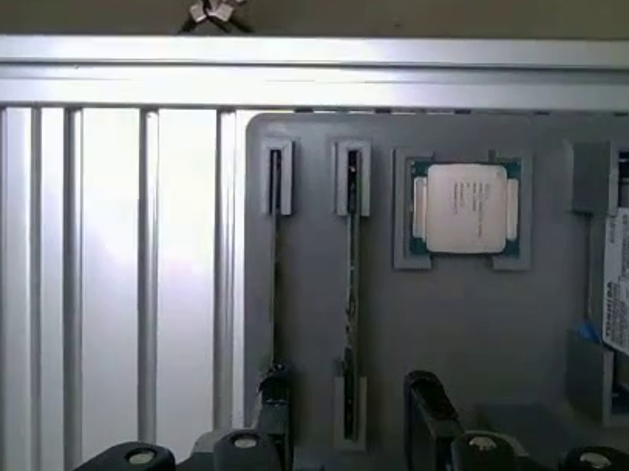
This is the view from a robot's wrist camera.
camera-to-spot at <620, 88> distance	30.7 centimetres
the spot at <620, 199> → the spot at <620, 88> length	7.4 centimetres
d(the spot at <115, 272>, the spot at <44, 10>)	100.0 centimetres
